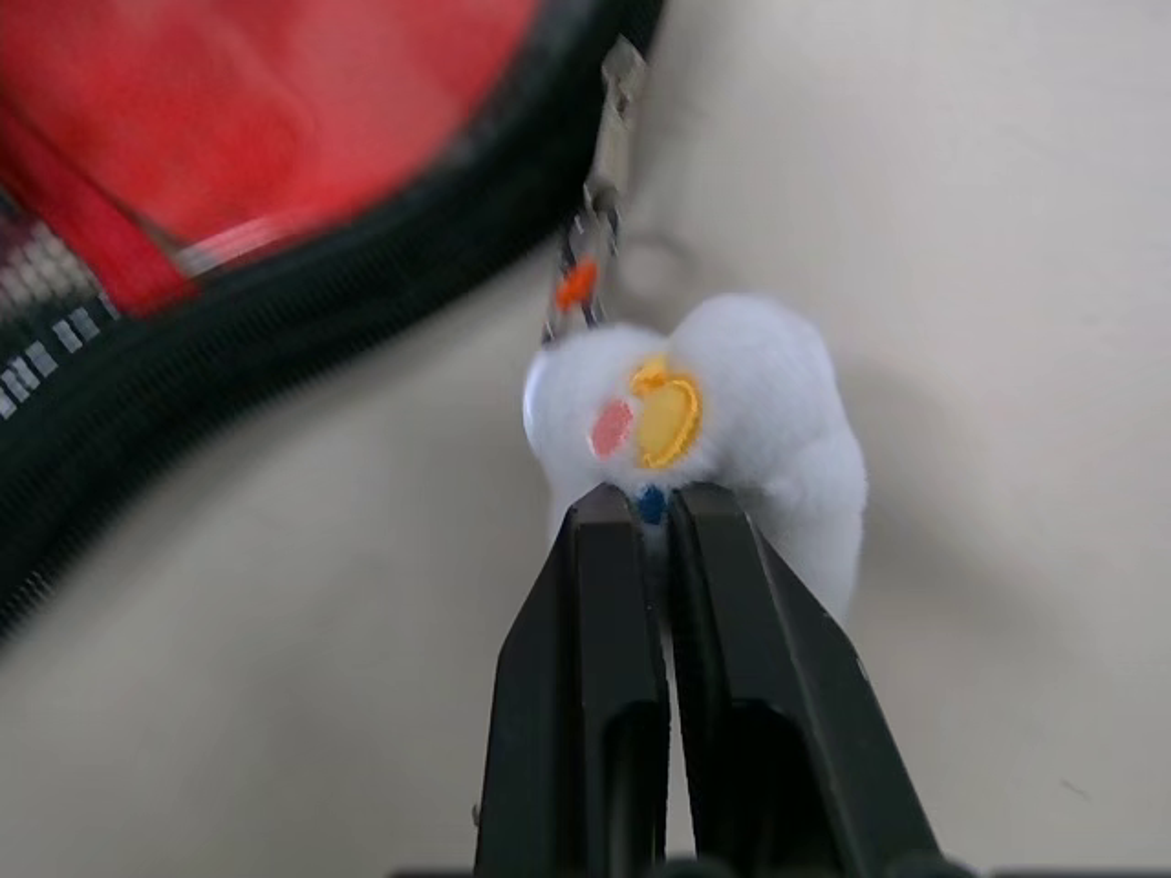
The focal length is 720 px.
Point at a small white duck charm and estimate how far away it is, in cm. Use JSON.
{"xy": [769, 394], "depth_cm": 9.1}
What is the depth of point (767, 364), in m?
0.09
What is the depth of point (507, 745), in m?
0.06
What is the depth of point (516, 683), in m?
0.07
